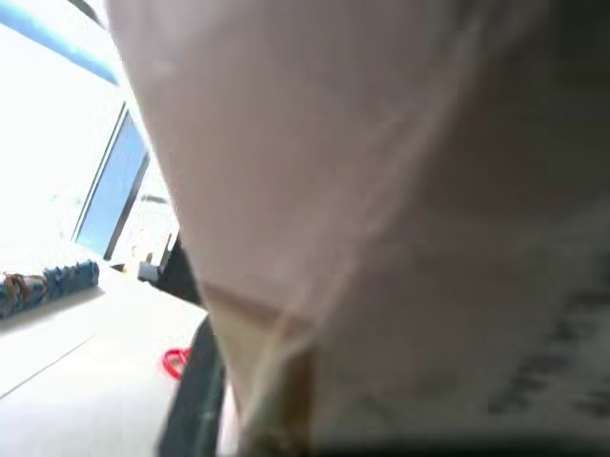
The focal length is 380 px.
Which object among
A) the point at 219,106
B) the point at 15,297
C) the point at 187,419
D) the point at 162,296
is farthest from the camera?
the point at 162,296

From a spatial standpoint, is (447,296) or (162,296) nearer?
(447,296)

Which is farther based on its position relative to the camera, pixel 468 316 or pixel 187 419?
pixel 187 419

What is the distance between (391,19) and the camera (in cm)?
5.0

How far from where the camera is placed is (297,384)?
0.069m

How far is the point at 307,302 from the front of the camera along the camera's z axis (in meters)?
0.065

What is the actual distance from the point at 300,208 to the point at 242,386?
39 mm

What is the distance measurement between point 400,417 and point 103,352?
519 mm

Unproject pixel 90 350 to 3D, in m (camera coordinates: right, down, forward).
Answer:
(-0.278, 0.156, 0.478)

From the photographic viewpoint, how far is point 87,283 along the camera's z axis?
2.034ft

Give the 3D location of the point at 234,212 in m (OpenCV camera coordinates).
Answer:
(-0.011, -0.003, 0.057)

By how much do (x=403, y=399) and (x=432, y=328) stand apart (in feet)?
0.056

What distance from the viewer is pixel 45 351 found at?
0.442 m

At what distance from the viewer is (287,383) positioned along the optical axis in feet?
0.228

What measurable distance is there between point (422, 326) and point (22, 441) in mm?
410

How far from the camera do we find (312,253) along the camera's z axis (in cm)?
6.3

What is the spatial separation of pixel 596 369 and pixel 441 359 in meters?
0.022

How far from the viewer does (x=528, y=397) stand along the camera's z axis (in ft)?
0.196

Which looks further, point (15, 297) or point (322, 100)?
point (15, 297)

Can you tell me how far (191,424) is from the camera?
0.091 metres

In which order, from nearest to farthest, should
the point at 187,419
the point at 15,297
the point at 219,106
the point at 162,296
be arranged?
the point at 219,106, the point at 187,419, the point at 15,297, the point at 162,296

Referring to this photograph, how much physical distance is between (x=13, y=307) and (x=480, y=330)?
23.10 inches

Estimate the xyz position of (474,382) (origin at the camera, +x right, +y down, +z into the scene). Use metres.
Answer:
(0.029, 0.026, 0.064)
